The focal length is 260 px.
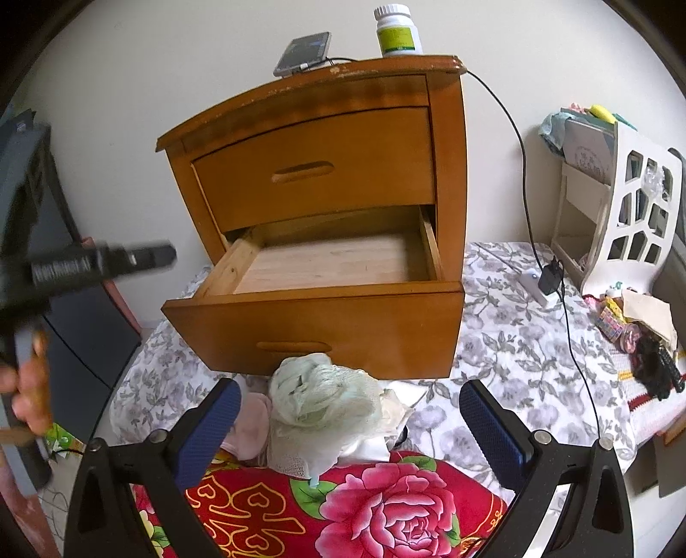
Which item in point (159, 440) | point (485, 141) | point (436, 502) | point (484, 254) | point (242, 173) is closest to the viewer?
point (159, 440)

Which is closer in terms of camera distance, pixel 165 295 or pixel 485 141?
pixel 485 141

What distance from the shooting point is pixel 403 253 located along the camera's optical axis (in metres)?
0.457

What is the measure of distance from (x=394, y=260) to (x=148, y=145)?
3.301 feet

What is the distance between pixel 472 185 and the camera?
64.3 cm

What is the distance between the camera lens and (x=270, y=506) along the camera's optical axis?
7.25 inches

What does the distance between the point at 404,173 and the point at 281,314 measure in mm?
256

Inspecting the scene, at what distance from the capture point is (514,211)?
0.666 metres

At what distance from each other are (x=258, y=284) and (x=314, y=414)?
30.5cm

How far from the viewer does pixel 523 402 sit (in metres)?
0.366

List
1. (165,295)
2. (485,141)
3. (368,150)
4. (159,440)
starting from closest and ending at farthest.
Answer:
(159,440) → (368,150) → (485,141) → (165,295)

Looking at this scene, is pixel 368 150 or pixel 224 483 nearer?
pixel 224 483

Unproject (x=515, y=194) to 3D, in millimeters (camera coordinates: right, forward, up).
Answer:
(509, 631, 326)

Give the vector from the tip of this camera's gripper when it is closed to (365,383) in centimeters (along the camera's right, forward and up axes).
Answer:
(1.7, 12.6, -4.6)

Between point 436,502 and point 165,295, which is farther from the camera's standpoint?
point 165,295

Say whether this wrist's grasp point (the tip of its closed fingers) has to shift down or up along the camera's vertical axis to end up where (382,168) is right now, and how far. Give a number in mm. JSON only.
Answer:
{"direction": "up", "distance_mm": 227}

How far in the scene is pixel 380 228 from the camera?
526 mm

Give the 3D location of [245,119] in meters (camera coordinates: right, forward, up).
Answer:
(-0.149, 0.295, 0.267)

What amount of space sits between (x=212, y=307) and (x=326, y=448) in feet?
0.669

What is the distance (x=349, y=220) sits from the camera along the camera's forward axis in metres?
0.524

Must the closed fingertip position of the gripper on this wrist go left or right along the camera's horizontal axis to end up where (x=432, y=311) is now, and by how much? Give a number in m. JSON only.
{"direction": "right", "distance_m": 0.080}

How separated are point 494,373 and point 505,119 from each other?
2.159ft

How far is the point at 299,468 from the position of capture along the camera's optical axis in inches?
8.29

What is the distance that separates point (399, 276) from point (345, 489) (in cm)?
31.3

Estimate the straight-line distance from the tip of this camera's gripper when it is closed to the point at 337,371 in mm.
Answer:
136

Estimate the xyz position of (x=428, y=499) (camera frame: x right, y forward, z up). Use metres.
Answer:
(0.077, 0.189, -0.187)

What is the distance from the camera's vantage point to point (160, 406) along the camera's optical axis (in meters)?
0.489
